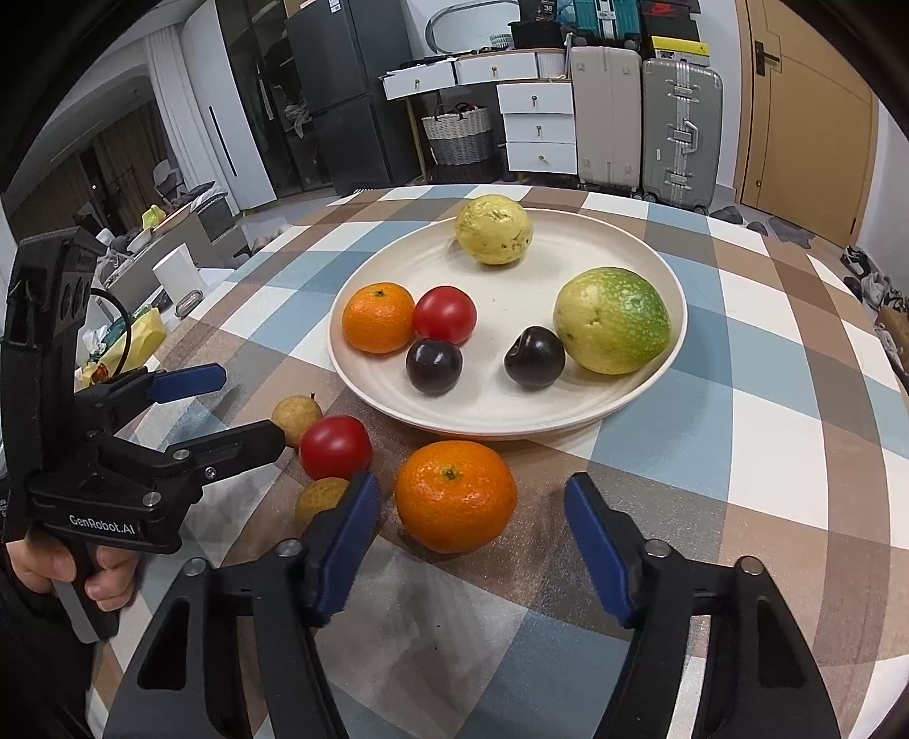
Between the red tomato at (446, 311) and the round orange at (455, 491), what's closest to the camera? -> The round orange is closer.
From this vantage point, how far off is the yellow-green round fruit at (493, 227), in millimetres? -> Close to 207 mm.
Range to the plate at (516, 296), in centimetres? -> Roughly 21.7 cm.
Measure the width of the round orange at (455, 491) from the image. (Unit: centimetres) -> Around 4.1 cm across.
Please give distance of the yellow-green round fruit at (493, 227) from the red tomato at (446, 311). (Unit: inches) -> Approximately 3.1 in.
